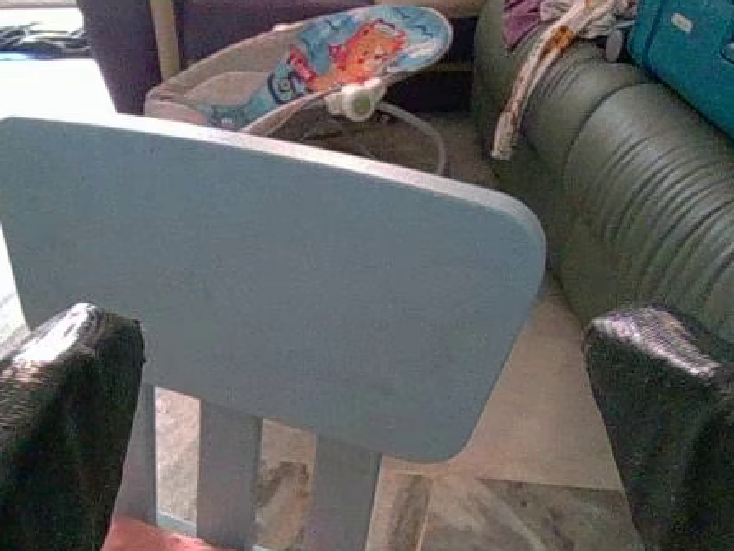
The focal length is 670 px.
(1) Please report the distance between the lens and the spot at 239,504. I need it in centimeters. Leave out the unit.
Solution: 49.5
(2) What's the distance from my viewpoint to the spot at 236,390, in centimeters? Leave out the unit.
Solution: 44.5
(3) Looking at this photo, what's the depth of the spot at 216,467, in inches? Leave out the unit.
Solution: 19.1
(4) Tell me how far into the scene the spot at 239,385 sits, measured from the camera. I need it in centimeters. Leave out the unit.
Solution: 44.1
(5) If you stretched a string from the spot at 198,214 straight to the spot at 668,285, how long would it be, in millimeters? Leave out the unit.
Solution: 611
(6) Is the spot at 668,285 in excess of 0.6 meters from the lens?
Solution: yes
